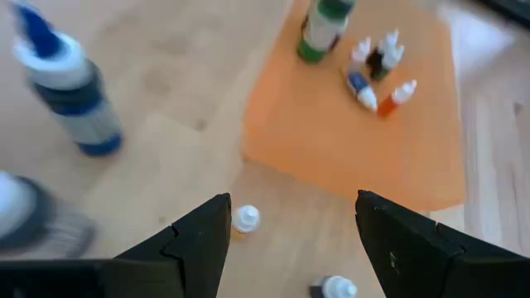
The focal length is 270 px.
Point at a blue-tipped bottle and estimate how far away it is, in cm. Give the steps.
Location: (63, 74)
Edges: (39, 95), (87, 59)
Span in pixels = √((87 - 39)² + (95 - 59)²) = 60 px
Real span ≈ 3.2 cm
Distance = focal length × real span / span in pixels = 270 × 3.2 / 60 = 14.4 cm
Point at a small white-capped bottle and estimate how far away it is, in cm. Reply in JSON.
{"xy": [400, 96], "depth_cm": 28.7}
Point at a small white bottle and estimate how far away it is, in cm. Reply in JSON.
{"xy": [245, 218], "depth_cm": 17.8}
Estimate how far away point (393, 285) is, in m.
0.079
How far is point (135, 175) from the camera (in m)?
0.208
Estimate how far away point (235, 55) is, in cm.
29.5
